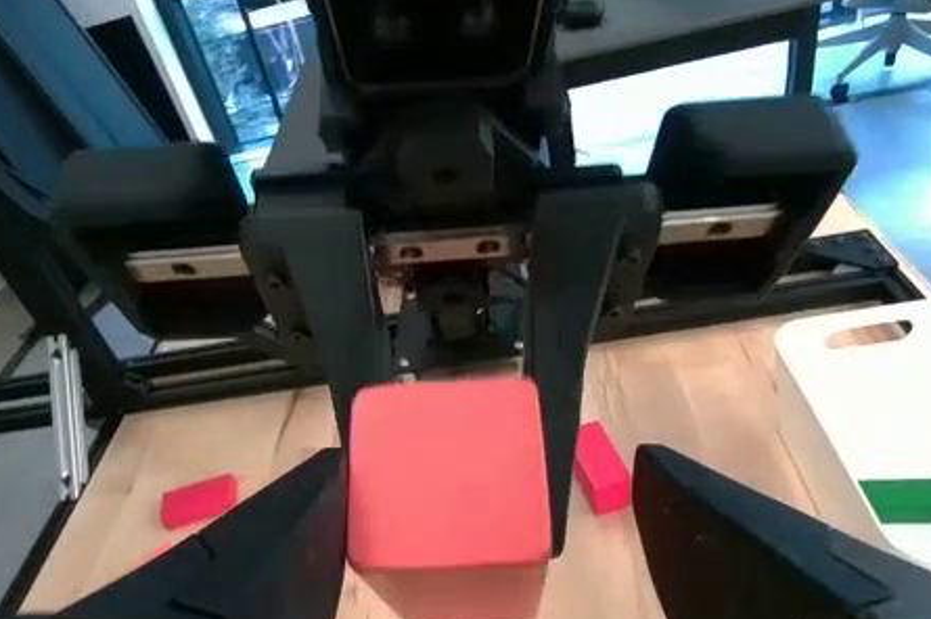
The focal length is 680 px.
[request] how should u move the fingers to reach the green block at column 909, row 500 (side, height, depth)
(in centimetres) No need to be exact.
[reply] 29 cm to the right, 18 cm down and 27 cm forward, gripper frame.
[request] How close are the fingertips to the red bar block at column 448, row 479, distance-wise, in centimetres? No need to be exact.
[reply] About 1 cm.
